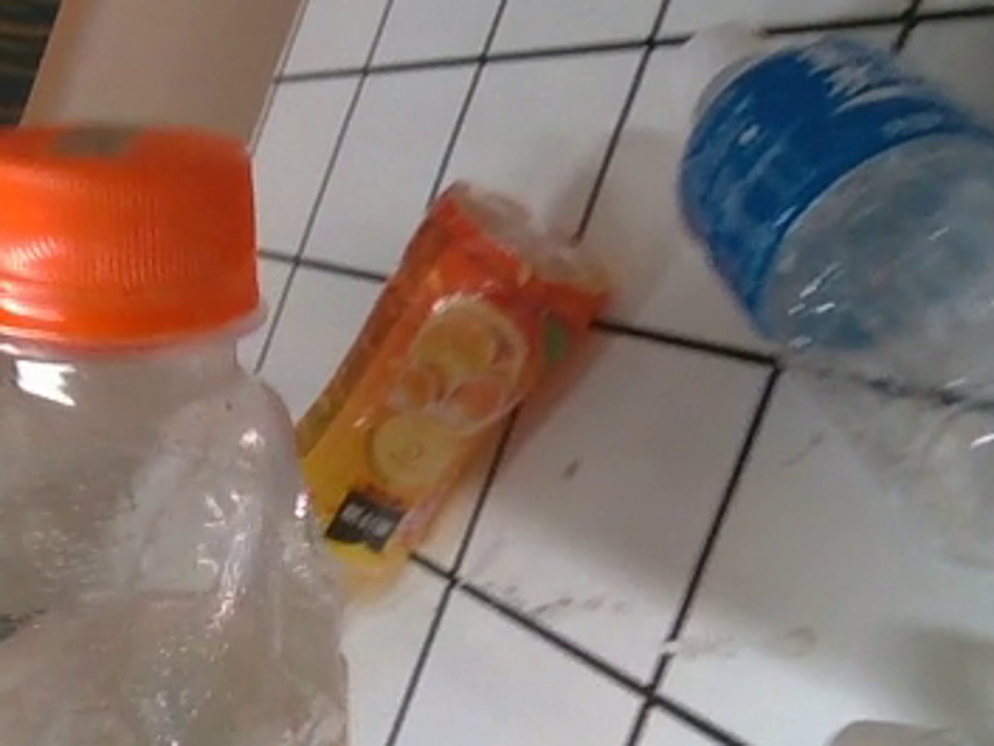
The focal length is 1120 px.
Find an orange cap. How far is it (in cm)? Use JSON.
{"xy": [105, 229], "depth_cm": 11.1}
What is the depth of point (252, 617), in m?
0.125
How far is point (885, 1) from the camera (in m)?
0.311
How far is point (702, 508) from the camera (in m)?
0.317
